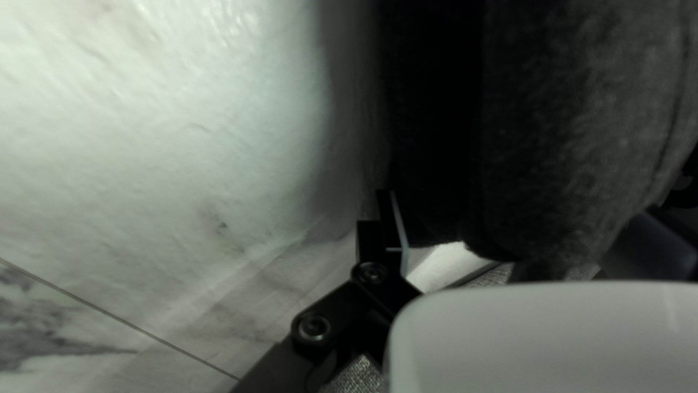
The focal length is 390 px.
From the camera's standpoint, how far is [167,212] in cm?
10.4

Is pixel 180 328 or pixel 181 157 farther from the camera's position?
pixel 180 328

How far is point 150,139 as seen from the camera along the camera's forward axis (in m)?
0.09

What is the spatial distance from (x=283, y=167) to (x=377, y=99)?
0.129ft

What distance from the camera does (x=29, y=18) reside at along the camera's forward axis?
0.222 feet

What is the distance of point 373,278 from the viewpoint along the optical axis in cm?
10.2

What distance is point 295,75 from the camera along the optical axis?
0.11 m

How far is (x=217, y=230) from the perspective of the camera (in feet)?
0.39

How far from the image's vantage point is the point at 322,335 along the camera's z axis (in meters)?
0.09

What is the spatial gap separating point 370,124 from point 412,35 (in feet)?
0.11

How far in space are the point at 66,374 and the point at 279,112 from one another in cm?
9.9

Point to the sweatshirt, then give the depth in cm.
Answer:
(574, 138), 8.8 cm

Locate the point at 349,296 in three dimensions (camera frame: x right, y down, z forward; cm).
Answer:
(0.1, 2.7, 10.2)

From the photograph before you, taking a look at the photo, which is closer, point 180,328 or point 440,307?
point 440,307

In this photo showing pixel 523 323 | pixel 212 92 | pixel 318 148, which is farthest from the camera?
pixel 318 148

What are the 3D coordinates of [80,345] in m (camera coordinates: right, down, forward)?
(-0.075, 0.042, 0.110)

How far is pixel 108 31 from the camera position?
75 mm

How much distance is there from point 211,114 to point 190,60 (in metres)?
0.01
